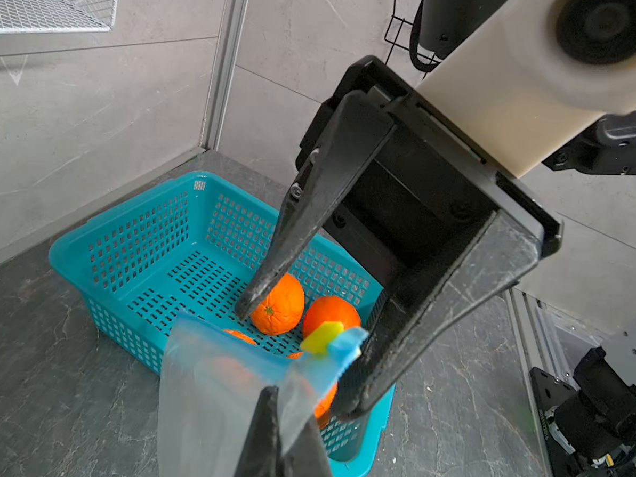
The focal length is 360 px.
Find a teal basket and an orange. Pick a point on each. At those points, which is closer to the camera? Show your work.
Teal basket: pixel (171, 253), depth ~ 52.9 cm
Orange: pixel (278, 313), depth ~ 44.0 cm
Compare the depths: 44.0 < 52.9
Answer: orange
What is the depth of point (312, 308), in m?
0.459
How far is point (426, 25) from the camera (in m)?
0.175
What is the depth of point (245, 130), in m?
0.858
